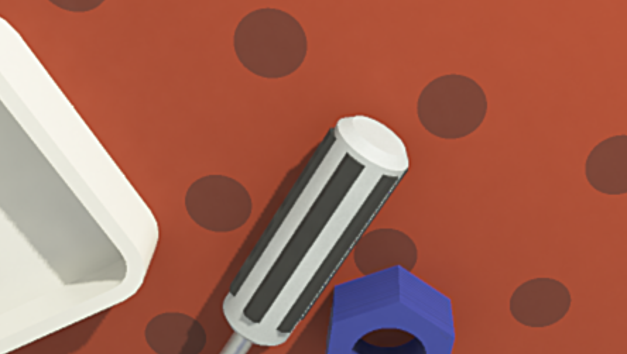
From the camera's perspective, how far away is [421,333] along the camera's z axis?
0.907ft

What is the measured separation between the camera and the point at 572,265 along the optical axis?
286mm

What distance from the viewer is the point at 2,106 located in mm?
268

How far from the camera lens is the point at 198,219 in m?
0.28

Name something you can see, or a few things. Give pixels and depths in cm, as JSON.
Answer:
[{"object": "screwdriver", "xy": [304, 244], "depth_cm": 25.8}]

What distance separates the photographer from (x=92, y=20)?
25.7 cm

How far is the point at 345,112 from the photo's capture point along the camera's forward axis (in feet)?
0.87

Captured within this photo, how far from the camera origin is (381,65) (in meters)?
0.26
